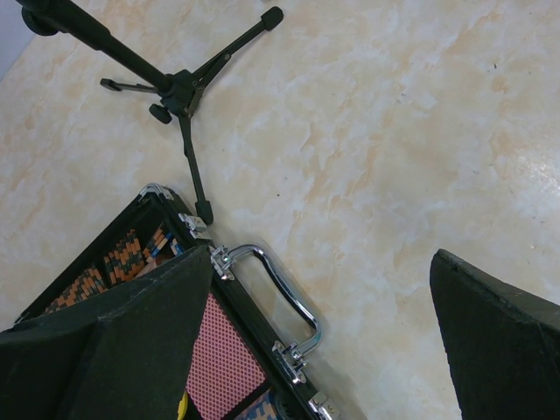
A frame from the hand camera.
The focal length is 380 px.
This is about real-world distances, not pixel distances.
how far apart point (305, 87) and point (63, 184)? Roughly 295 millimeters
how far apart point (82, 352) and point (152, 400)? Roughly 37 millimeters
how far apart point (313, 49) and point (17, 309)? Roughly 418 millimeters
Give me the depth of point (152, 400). Roughly 103 millimeters
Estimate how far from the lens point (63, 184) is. Roughly 445 millimeters
